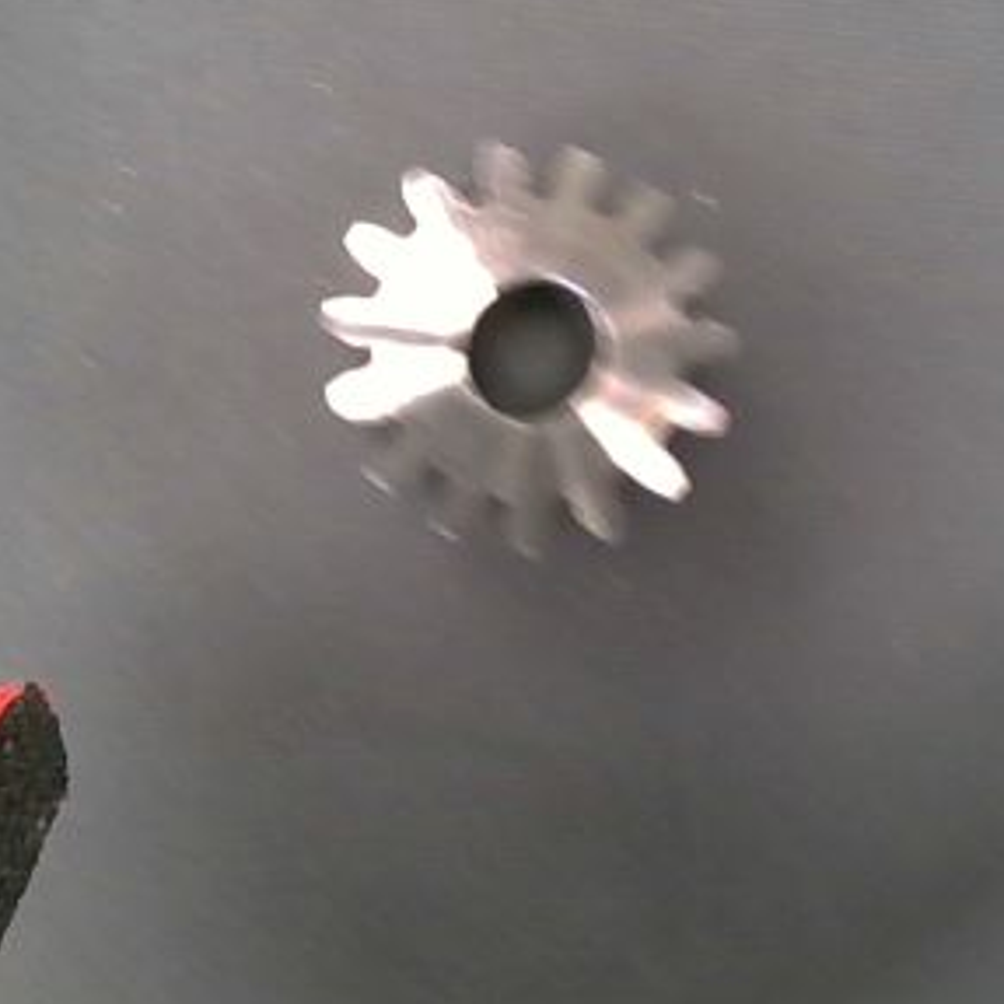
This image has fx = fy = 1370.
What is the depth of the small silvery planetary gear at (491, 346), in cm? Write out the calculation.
Physical span ≈ 3.8 cm
Endpoints: (331, 333), (701, 365)
Span in pixels = √((701 − 331)² + (365 − 333)²) = 371 px
Distance = focal length × physical span ÷ span in pixels = 1370 × 3.8 ÷ 371 = 14.0 cm
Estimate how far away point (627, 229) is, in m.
0.139
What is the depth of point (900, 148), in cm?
16.7
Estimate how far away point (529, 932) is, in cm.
16.7
